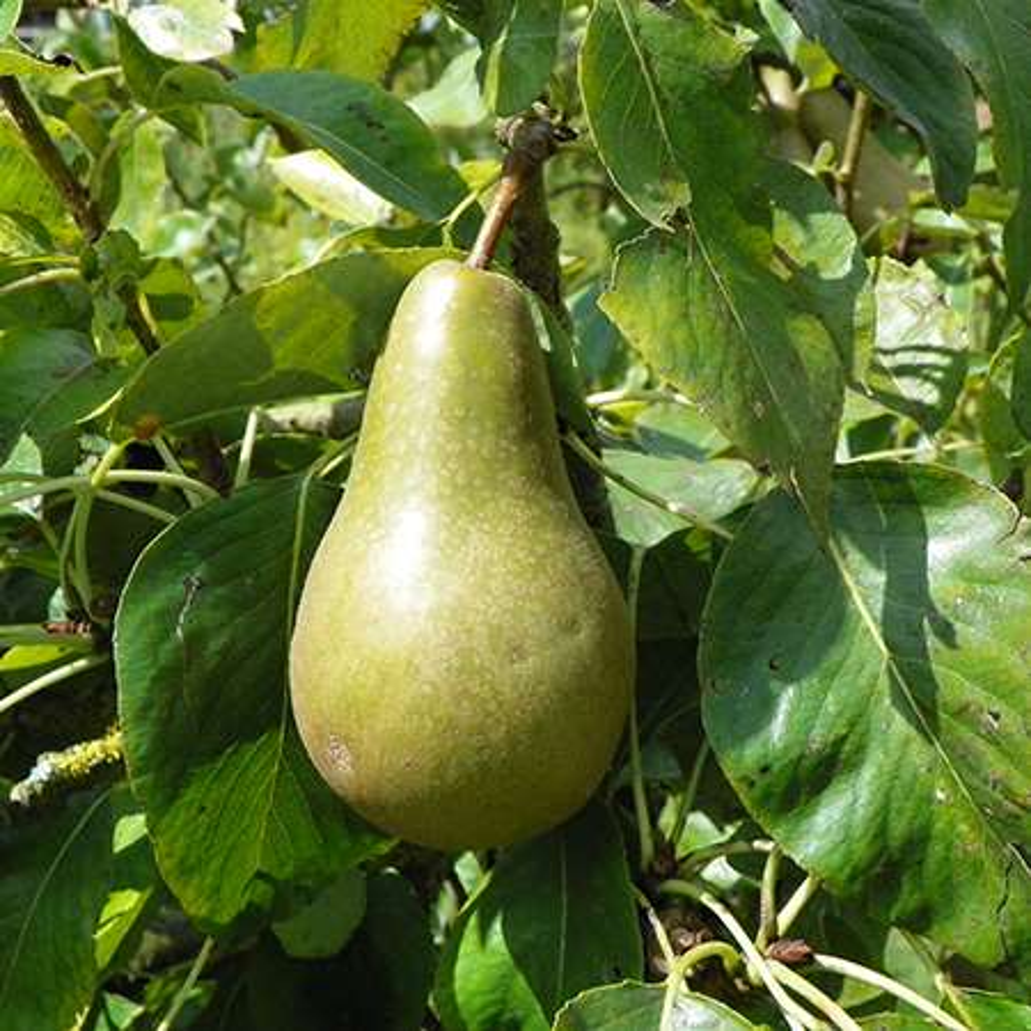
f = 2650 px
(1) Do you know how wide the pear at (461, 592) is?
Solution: Around 5.9 centimeters
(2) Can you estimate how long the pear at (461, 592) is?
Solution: Around 11.0 centimeters
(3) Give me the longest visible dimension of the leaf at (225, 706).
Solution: Around 8.4 centimeters
